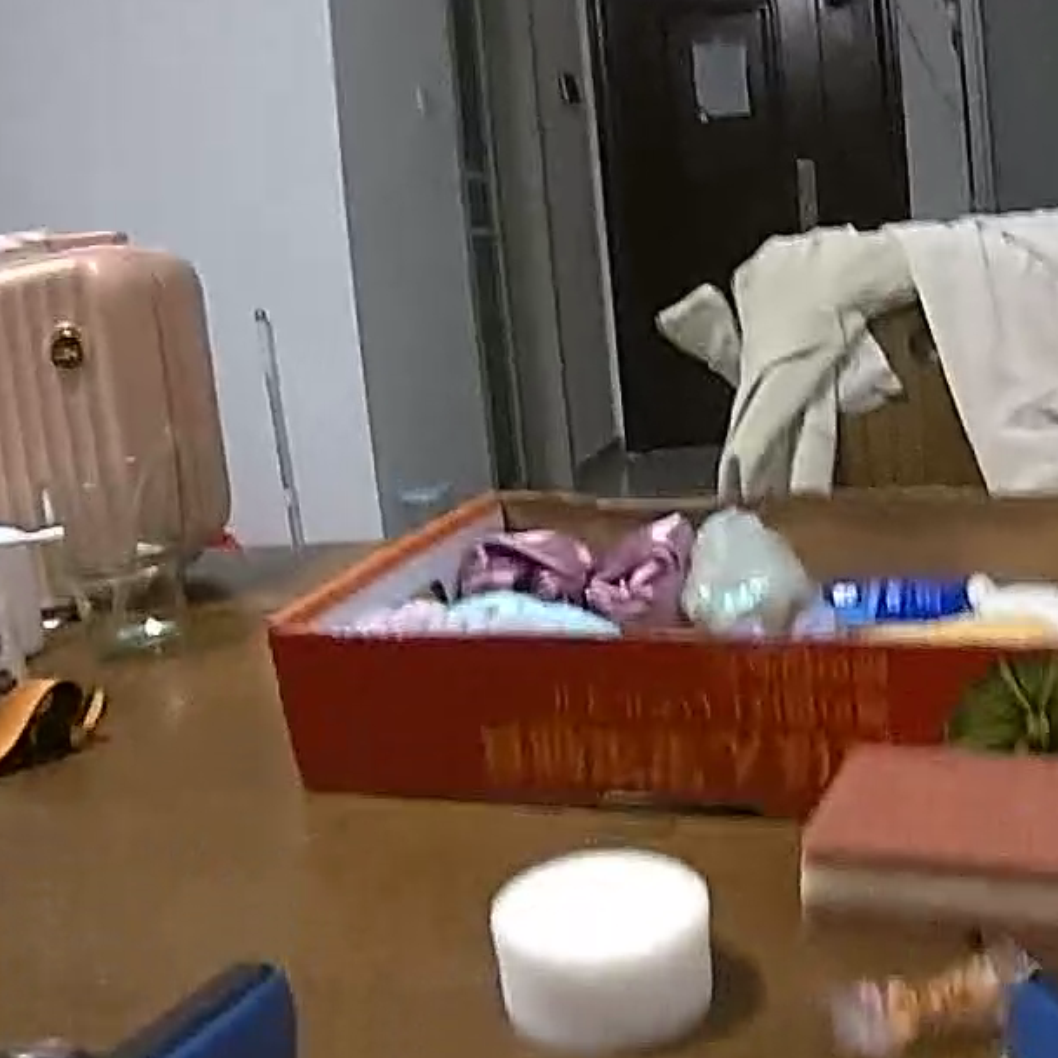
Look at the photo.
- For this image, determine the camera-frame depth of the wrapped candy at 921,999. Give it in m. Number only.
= 0.325
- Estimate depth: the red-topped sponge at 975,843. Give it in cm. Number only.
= 36.4
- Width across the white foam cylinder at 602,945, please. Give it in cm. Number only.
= 5.8
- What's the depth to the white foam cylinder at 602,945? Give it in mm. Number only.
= 333
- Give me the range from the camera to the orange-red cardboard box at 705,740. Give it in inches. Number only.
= 17.6
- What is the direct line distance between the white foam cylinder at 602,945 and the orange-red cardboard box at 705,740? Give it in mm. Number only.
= 127
